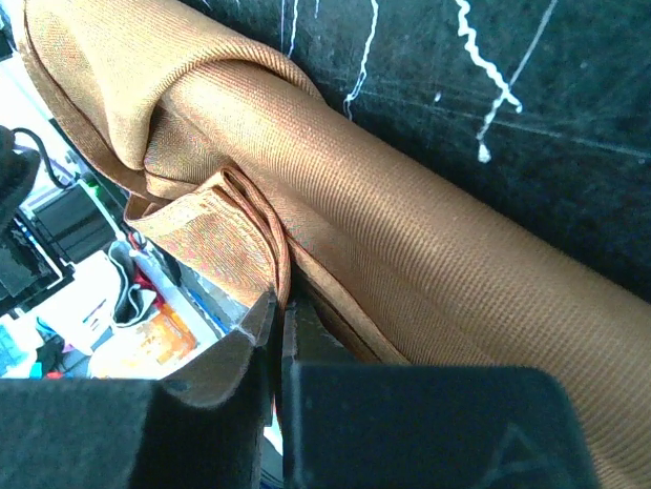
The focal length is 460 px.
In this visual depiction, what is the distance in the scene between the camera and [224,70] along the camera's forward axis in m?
0.09

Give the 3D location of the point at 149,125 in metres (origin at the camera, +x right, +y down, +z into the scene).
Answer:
(-0.044, -0.030, 0.112)

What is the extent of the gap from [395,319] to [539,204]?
4.2cm

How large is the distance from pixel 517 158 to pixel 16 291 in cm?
40.5

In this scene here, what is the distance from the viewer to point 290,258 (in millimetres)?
122

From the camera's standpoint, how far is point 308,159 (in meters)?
0.08

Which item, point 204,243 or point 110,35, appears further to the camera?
point 204,243

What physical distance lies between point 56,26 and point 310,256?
0.275 ft

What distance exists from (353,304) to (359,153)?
0.05 m

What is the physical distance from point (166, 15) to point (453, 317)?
0.262ft

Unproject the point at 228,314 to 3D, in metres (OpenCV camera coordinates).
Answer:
(-0.070, 0.051, 0.325)

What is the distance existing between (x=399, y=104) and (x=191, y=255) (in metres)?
0.10

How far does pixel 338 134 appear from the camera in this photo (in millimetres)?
76

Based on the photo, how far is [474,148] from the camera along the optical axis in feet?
0.22

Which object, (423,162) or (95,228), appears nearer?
(423,162)

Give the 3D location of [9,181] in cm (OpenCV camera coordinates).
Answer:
(-6.0, -1.2, 8.4)

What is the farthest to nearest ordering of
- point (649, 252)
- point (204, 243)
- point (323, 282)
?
point (204, 243), point (323, 282), point (649, 252)

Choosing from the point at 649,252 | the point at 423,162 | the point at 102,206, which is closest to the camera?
the point at 649,252

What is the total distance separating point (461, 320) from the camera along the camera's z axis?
0.222ft

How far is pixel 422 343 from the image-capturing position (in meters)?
0.09

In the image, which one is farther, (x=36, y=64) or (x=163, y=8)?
(x=36, y=64)

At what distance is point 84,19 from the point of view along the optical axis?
9.9cm

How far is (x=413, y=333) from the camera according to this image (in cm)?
9.4
